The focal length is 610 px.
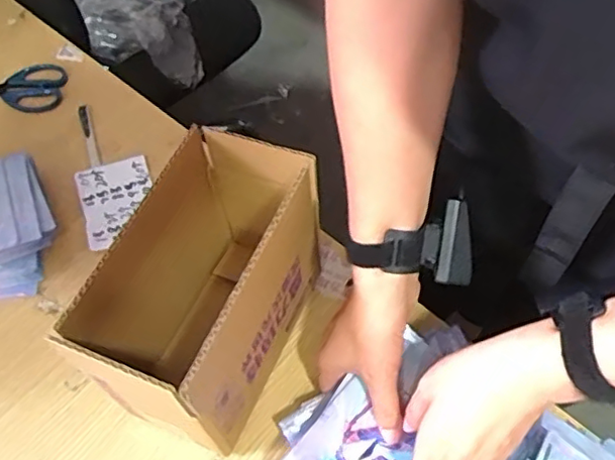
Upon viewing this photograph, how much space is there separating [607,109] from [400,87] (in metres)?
0.147

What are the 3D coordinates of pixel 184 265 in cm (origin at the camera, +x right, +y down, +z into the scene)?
(-12.1, 3.5, 60.1)

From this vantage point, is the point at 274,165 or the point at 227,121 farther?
the point at 227,121

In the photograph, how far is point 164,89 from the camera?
1.116 metres

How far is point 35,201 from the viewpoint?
2.175 ft

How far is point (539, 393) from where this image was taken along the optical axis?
17.00 inches

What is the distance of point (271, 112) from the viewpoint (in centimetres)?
174.0

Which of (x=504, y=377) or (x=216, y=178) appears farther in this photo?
(x=216, y=178)

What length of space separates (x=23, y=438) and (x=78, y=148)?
35.4 centimetres

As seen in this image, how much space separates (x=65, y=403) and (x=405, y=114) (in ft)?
1.428

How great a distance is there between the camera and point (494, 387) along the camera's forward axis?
0.437 m

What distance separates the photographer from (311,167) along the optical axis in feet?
1.631

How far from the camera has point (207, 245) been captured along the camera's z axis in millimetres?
631

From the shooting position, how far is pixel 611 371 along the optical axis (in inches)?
15.24

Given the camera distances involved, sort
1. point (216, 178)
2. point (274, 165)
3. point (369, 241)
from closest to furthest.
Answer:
1. point (369, 241)
2. point (274, 165)
3. point (216, 178)

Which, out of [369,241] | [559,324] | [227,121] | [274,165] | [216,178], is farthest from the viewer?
[227,121]

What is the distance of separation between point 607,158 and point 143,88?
0.898m

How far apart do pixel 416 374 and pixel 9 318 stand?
42.5 centimetres

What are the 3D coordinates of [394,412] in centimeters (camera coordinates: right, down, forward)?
(7.4, 15.6, 52.3)

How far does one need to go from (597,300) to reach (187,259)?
36.8 cm

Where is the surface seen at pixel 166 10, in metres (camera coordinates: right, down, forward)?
(-0.264, -0.410, 1.138)

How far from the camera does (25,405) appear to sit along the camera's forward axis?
602 millimetres

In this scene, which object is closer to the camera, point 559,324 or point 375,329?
point 559,324
